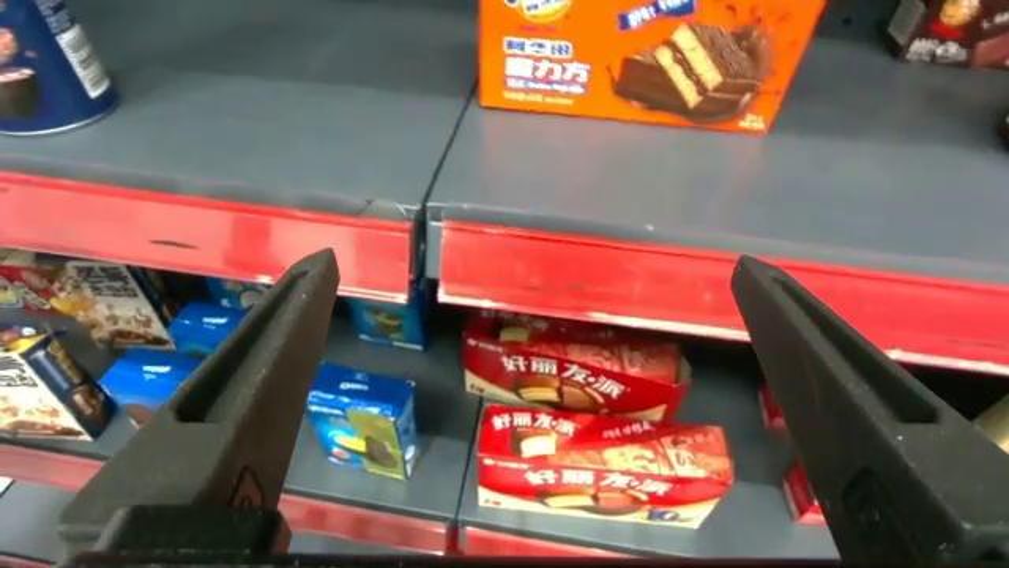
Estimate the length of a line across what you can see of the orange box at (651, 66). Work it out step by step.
Physical span ≈ 15.4 cm
Endpoints: (480, 66), (796, 66)
Span in the image = 796 - 480 = 316 px
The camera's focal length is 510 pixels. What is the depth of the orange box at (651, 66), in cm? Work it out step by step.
Depth = focal length · physical span / span in the image = 510 · 15.4 / 316 = 24.9 cm
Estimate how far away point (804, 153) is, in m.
0.256
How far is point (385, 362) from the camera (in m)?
0.602
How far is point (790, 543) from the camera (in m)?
0.478
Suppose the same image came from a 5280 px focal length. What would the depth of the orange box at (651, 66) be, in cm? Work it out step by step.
Depth = focal length · physical span / span in the image = 5280 · 15.4 / 316 = 257.3 cm
